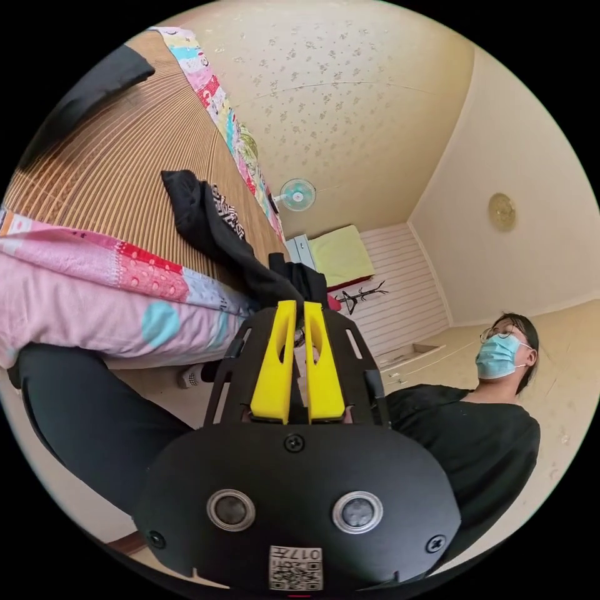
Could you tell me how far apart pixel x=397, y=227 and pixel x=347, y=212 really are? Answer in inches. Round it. Around 70 inches, point to point.
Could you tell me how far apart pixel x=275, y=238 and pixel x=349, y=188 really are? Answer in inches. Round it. Around 81 inches, point to point.
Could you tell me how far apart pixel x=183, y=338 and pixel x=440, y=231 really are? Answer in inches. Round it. Around 183 inches, point to point.
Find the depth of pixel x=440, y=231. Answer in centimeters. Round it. I'd say 304 centimeters.
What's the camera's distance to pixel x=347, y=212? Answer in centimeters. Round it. Close to 333 centimeters.
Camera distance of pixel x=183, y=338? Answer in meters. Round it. It's roughly 0.28 meters from the lens.
